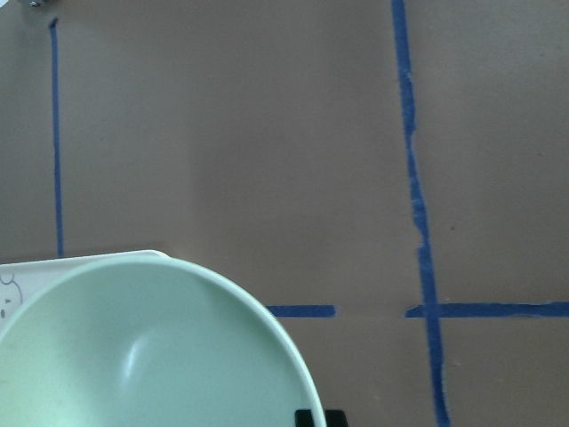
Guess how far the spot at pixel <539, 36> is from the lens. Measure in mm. Looks like 277 mm.
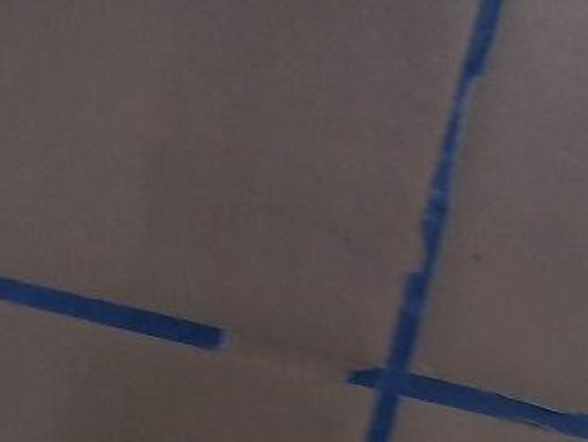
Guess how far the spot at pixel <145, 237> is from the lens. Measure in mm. Looks like 356 mm.
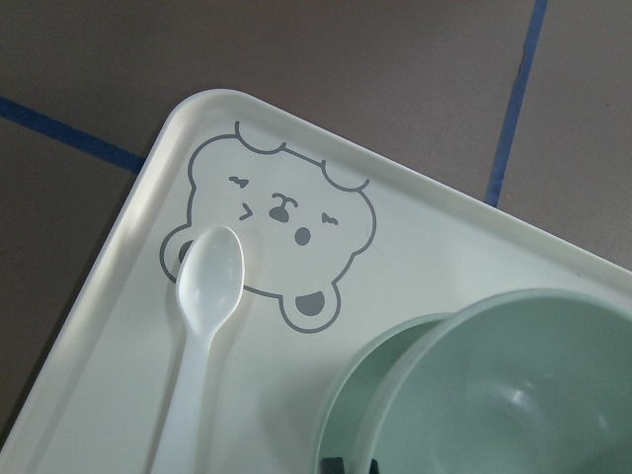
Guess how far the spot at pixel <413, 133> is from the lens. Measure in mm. Looks like 294 mm.
